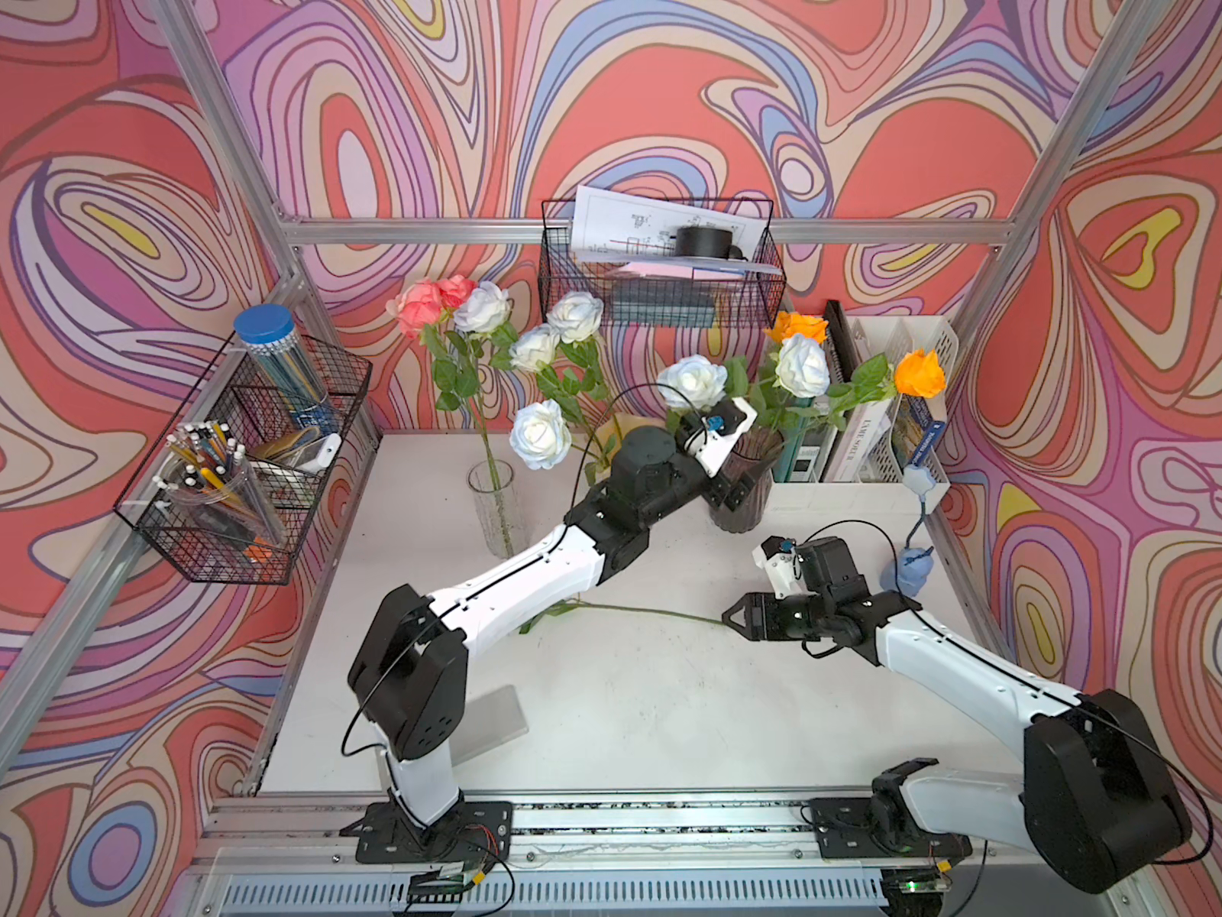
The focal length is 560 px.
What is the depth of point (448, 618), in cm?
47.7
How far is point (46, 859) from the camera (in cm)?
54.6
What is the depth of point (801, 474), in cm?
104.8
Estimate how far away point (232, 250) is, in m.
0.819
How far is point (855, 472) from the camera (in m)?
1.035
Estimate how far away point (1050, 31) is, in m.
0.735
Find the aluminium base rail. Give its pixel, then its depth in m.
(568, 855), 0.732 m
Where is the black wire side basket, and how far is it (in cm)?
(230, 492), 62.8 cm
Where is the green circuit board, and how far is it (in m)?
(434, 885), 0.734 m
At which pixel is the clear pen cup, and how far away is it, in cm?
(208, 480), 58.9 cm
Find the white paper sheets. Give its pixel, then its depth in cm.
(615, 228), 87.4 cm
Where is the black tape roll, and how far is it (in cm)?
(703, 241), 83.5 cm
